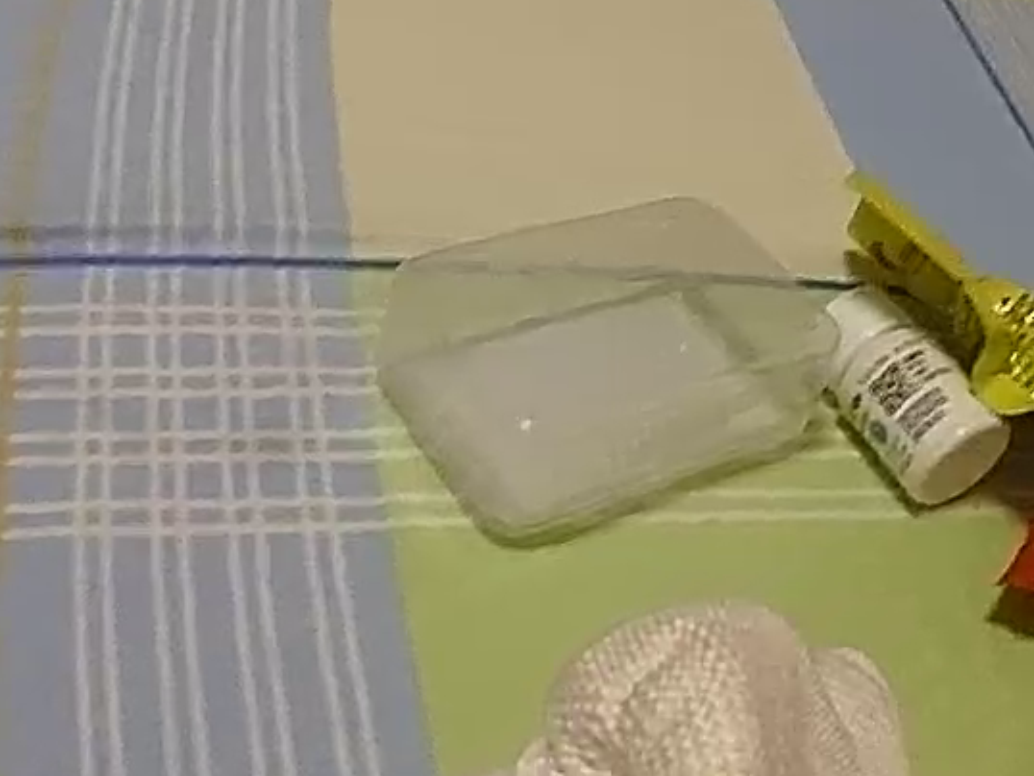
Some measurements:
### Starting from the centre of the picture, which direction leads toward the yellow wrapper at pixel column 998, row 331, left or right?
Right.

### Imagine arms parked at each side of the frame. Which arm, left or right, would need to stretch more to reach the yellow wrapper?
Left.

